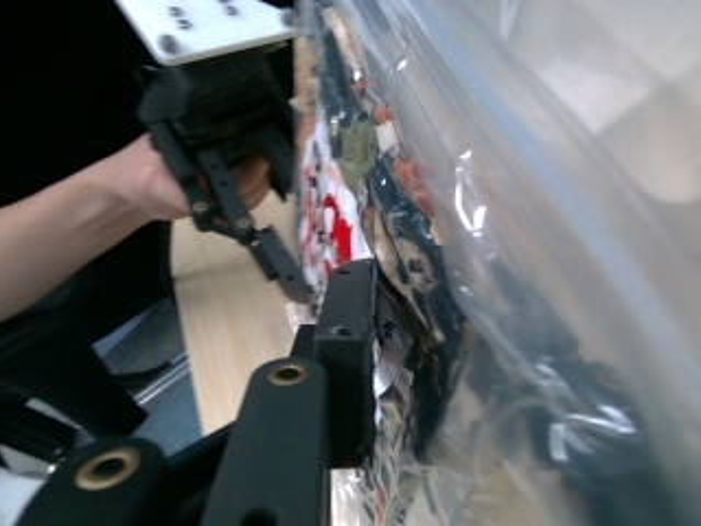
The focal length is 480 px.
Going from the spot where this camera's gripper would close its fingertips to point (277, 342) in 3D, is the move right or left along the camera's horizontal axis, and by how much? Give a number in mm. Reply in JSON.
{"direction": "left", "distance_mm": 65}

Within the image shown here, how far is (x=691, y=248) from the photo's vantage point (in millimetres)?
224

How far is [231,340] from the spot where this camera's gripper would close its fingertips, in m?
0.27

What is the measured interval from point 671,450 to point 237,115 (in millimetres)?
248

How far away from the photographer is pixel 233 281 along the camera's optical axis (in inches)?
15.95

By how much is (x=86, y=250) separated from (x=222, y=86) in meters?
0.23

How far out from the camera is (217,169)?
9.57 inches

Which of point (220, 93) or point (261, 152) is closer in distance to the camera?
point (220, 93)

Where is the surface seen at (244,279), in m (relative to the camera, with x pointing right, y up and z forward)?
(-0.087, -0.014, 0.400)

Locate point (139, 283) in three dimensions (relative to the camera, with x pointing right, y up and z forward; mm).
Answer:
(-582, -58, 1347)

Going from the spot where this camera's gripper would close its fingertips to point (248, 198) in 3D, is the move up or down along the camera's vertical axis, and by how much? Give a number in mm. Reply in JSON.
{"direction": "up", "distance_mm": 44}

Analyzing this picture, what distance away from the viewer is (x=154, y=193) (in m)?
0.30

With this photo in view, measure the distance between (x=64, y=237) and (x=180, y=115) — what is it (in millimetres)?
201

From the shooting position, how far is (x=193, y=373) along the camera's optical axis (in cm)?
35.3

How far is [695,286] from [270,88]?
0.23 metres

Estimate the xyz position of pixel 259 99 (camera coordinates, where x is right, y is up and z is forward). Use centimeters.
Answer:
(-4.7, 8.6, 25.3)

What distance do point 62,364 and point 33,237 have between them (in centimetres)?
19.3

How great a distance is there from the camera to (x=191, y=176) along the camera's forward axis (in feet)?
0.78

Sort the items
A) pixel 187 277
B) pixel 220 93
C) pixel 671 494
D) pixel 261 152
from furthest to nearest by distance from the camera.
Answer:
pixel 187 277
pixel 261 152
pixel 220 93
pixel 671 494

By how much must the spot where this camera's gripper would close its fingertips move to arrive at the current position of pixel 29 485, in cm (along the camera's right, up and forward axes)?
(-27.4, -17.3, 28.5)

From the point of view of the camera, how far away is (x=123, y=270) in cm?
130.7

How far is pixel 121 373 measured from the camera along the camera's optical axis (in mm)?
1538

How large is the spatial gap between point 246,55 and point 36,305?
1.257ft

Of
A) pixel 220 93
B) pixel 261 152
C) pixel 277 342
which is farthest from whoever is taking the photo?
pixel 277 342

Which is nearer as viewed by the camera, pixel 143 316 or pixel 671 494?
pixel 671 494

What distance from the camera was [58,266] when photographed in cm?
39.8

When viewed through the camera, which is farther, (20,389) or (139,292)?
(139,292)
